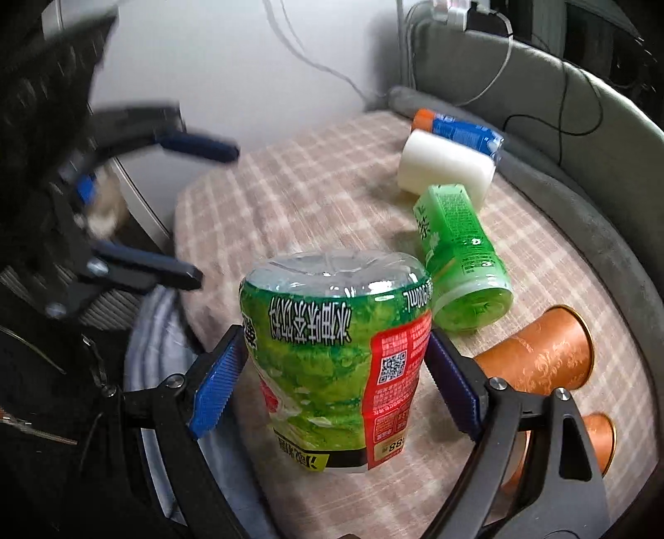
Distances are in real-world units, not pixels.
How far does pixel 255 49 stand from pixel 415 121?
300 mm

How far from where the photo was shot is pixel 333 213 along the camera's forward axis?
0.276m

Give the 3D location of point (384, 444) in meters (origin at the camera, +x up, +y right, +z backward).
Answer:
(-0.081, 0.023, -0.092)

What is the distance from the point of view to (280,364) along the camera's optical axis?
0.078 meters

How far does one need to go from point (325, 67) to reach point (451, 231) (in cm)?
41.7

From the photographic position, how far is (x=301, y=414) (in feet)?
0.271

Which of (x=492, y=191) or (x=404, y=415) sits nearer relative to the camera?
(x=404, y=415)

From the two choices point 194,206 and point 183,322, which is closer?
point 183,322

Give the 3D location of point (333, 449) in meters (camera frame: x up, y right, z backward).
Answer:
(-0.077, -0.001, -0.085)

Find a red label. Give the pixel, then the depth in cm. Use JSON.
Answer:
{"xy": [394, 387], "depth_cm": 8.4}

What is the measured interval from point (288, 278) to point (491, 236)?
24.0 centimetres

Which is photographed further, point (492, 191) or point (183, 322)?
point (492, 191)

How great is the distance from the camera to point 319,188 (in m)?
0.306

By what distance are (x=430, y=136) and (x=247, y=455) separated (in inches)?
13.29

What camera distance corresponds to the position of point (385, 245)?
24.4 centimetres

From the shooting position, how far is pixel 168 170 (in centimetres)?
41.3

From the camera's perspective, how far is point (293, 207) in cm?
29.0

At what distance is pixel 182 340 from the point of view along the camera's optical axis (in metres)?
0.214
